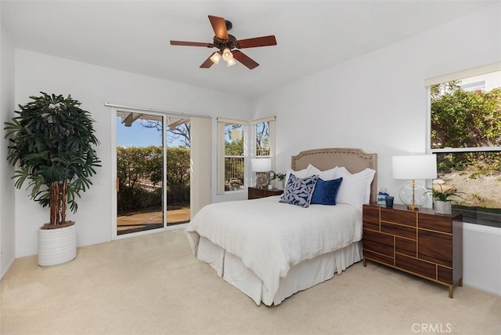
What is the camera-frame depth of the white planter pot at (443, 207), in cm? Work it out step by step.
Edge pixels: (433, 207), (451, 207)
Physical size across the view ~ 18.0 cm
Size in pixels = 451 - 433 = 18 px
Focal length ~ 240 px
Distance = focal length * physical size / size in pixels = 240 * 18.0 / 18 = 240.0 cm
